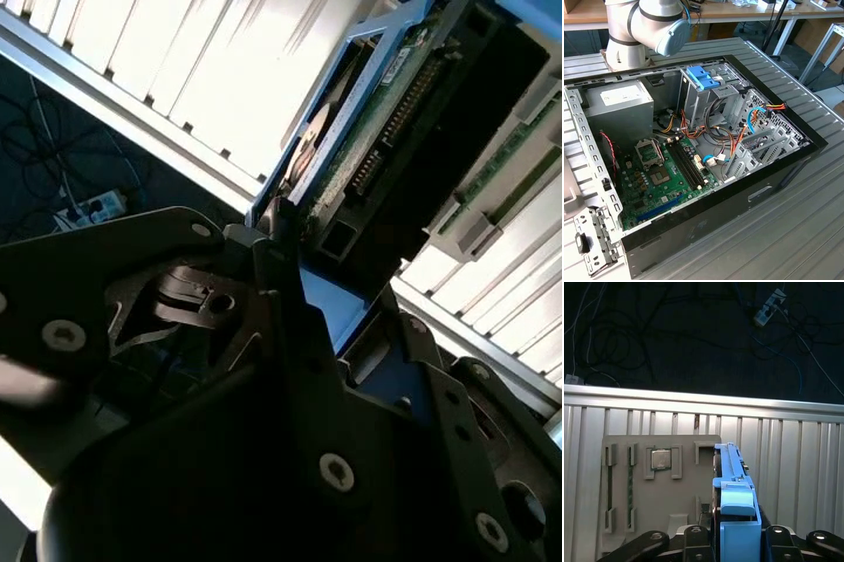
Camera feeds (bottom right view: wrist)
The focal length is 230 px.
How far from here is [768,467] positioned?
432 mm

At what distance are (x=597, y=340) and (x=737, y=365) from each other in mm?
763

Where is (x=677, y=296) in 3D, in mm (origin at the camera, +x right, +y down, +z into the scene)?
(-144, -687, 1273)

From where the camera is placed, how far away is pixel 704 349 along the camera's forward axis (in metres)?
1.277

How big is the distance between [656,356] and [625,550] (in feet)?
4.142

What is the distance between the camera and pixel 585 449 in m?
0.417

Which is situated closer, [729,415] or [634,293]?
[729,415]

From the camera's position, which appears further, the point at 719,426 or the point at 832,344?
the point at 832,344

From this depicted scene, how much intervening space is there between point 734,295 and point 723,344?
0.934 ft

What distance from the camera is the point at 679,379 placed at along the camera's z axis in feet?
4.166

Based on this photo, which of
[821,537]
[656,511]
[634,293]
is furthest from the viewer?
[634,293]

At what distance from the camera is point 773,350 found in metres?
1.293

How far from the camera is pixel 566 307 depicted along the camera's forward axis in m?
1.271

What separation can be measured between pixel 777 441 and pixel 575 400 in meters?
0.375

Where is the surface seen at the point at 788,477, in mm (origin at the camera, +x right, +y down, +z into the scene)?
(163, 108, 433)

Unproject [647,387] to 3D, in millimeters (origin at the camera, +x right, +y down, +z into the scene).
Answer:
(-304, -186, 1266)

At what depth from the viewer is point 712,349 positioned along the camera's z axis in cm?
127.9

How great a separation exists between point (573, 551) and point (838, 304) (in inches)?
64.51

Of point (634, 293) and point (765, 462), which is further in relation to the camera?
point (634, 293)

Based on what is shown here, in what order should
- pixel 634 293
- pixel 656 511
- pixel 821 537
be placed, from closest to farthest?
pixel 821 537, pixel 656 511, pixel 634 293

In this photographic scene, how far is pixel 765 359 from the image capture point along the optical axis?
1291 mm

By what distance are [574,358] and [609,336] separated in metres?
0.220

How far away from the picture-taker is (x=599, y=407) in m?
0.422
